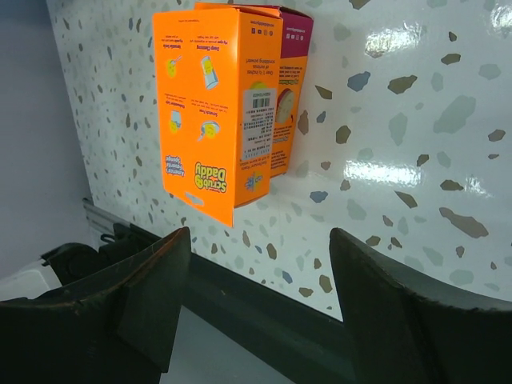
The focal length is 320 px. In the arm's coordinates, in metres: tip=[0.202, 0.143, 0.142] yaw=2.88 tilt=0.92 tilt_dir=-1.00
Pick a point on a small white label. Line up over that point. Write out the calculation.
Small white label: pixel (258, 100)
Where the gripper would land: (382, 181)
Gap right in the image ~ -0.068 m
Gap up in the image ~ 0.060 m
Image right, in the arm's axes = (cos(yaw), sin(yaw)) = (cos(2.88), sin(2.88)) = (-0.966, 0.259)
Image up, in the arm's axes = (-sin(yaw), cos(yaw)) = (-0.259, -0.966)
Move = gap right * image right + gap up * image up = -0.068 * (-0.966, 0.259) + 0.060 * (-0.259, -0.966) = (0.050, -0.076) m
Goal = tip + move = (0.202, 0.143) + (0.050, -0.076) = (0.252, 0.067) m
Distance to move = sqrt(0.050**2 + (-0.076)**2) = 0.091 m
Lined up already (within 0.02 m)? 0.091 >= 0.02, so no
